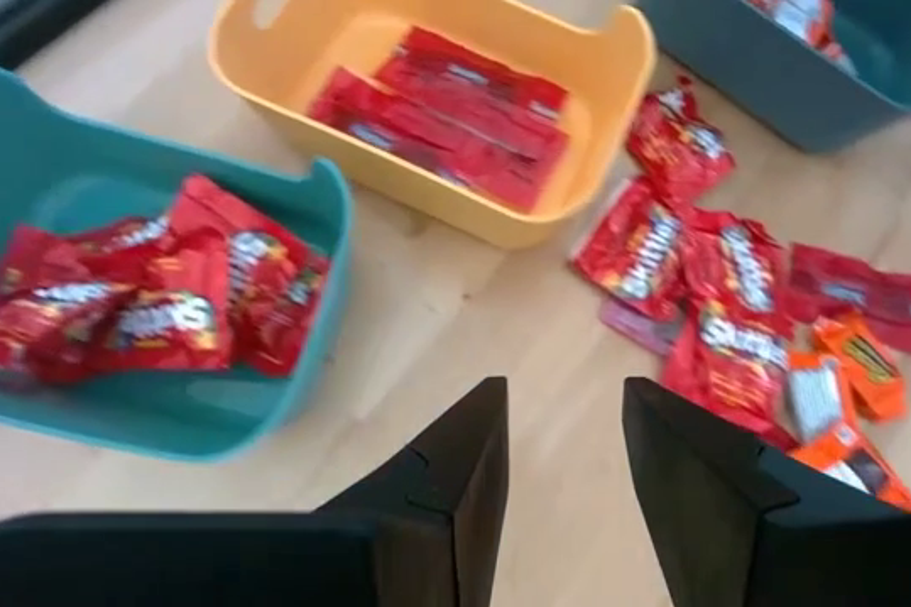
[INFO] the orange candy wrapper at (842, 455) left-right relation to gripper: Right.
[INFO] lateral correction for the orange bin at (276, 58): 14.6 centimetres to the left.
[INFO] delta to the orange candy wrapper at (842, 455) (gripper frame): 16.8 centimetres to the right, 12.1 centimetres down, 15.6 centimetres forward.
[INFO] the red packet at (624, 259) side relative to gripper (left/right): Right.
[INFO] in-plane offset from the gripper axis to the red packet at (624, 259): 5.5 centimetres to the right, 2.9 centimetres down.
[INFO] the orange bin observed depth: 30.7 centimetres.
